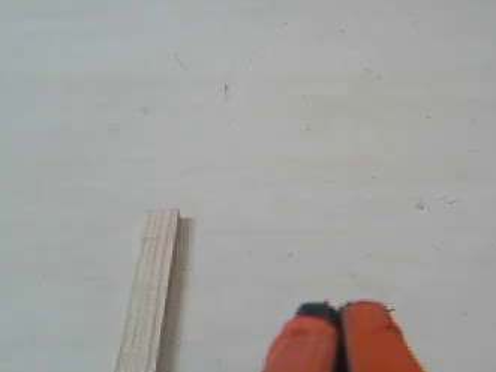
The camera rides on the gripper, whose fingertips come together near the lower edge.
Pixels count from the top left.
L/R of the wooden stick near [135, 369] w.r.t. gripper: Left.
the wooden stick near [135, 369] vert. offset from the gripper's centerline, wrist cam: Down 4.9 in.
